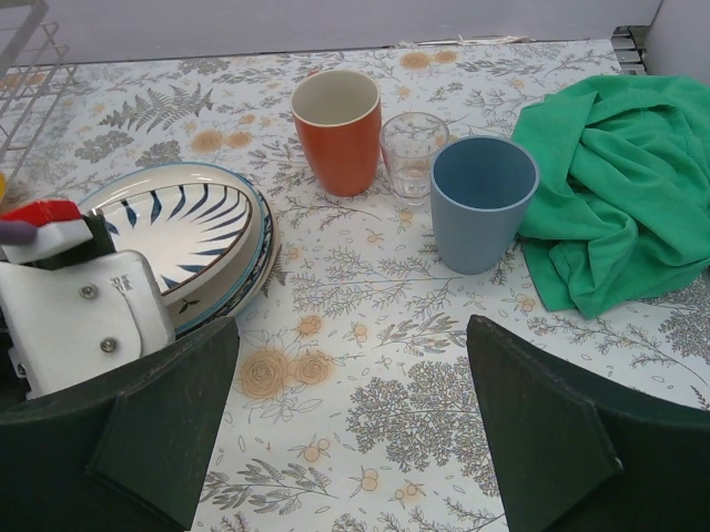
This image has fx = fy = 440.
**If columns are counted from the image's left edge, is the light-blue cup's column number minus the orange mug's negative or positive?**
Positive.

**If the light-blue cup tows the orange mug behind it, which way is the pair heading in the image, left or right?**
Right.

**Assuming x increases rightward, does the dark-and-white striped plate near (183, 222) have a larger x-coordinate than the image's centre pixel?**
No.

**After exchanging the two side halves of this picture, would the left half contain the part of the dark-and-white striped plate near (183, 222)?**
No.

